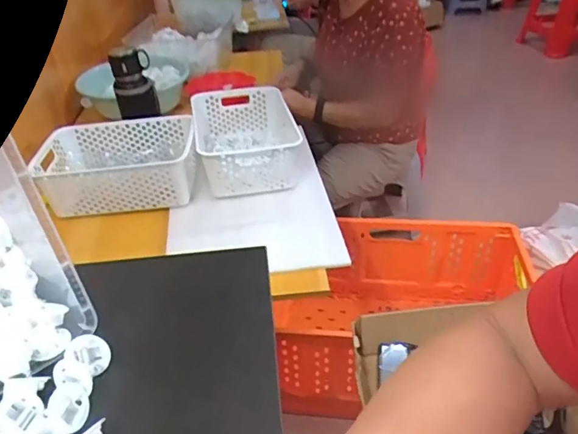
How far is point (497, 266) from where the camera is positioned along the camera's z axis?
1.345 meters

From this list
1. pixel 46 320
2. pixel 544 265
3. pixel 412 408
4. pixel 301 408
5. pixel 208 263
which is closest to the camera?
pixel 412 408

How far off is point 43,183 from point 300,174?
0.500m

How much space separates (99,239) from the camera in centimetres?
88.1

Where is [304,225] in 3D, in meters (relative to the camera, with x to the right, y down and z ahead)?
(0.029, 0.016, 0.918)

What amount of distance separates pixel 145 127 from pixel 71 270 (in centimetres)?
76.0

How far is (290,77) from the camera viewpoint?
1.445 m

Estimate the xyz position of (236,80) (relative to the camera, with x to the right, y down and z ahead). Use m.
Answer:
(-0.153, -0.399, 1.420)

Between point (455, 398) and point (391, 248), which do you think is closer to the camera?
point (455, 398)

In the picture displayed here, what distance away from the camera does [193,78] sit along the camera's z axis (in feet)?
4.983

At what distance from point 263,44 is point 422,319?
5.872 ft

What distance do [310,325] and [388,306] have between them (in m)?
0.241

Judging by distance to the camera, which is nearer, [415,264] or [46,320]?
[46,320]

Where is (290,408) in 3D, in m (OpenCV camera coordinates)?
(0.003, 0.454, 1.152)

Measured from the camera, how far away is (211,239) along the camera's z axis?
0.905m

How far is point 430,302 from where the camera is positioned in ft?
4.768

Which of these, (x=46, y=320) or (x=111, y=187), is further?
(x=111, y=187)

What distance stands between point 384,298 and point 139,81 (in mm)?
912

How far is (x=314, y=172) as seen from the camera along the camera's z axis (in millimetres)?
1064

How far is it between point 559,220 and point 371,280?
567mm

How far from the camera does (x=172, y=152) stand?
111.2 centimetres

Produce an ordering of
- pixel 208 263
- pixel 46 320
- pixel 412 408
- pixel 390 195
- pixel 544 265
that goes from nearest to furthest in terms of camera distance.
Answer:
pixel 412 408 → pixel 46 320 → pixel 208 263 → pixel 544 265 → pixel 390 195

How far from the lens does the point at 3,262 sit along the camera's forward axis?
0.439m
